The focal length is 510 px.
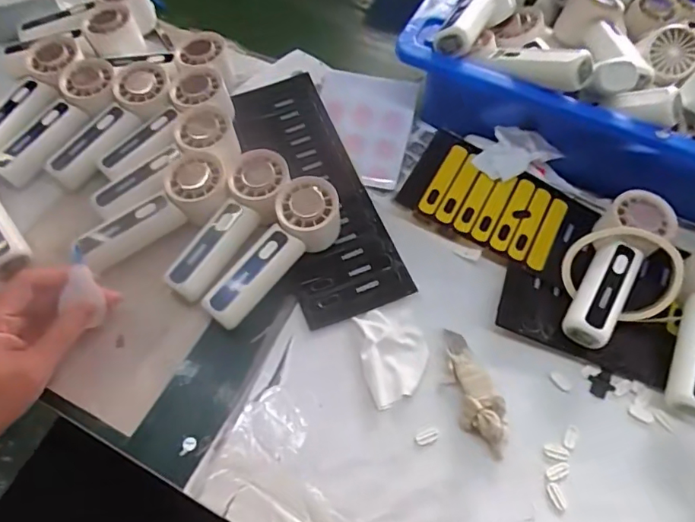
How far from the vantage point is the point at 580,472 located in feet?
1.350

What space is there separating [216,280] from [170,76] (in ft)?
0.851

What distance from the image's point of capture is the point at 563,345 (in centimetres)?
46.0

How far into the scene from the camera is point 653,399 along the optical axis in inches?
17.41

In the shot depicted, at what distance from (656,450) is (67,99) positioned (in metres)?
0.652

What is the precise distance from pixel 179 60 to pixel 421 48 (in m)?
0.269

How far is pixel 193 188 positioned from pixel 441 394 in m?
0.290

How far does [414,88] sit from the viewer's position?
0.593 m

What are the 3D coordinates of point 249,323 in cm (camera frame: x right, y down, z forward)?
(-8.9, 5.6, 46.6)

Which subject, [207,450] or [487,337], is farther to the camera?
[487,337]

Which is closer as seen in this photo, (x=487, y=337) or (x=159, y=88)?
(x=487, y=337)

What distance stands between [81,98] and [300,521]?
46.8cm

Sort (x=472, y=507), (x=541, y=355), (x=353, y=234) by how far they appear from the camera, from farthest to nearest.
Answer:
(x=353, y=234)
(x=541, y=355)
(x=472, y=507)

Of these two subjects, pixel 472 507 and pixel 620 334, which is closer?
pixel 472 507

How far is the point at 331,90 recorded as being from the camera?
2.032ft

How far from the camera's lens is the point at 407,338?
1.518ft

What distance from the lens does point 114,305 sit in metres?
0.460

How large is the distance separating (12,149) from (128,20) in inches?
7.73

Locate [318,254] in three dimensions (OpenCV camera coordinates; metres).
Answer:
(-0.028, -0.006, 0.505)

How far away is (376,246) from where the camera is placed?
0.507 metres

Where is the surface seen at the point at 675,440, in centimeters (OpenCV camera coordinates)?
(27.2, 14.8, 42.6)

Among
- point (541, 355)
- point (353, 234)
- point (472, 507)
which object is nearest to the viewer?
point (472, 507)

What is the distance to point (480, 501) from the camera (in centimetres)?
39.8
